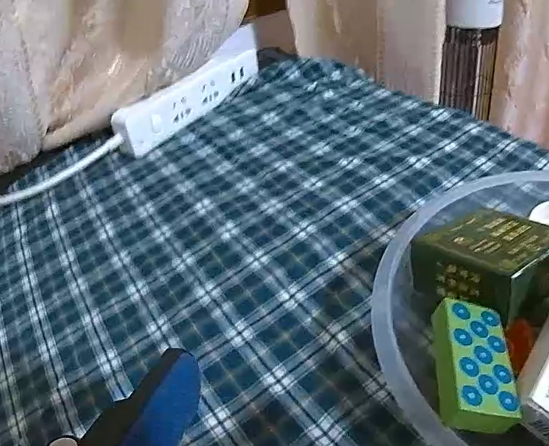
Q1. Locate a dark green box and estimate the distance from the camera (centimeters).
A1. (483, 255), 19.7 centimetres

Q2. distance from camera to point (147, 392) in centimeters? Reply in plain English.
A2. The camera is 8.9 centimetres from point (147, 392).

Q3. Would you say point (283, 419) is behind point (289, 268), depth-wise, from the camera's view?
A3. no

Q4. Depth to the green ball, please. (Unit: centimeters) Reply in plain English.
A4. The camera can't see the green ball from here.

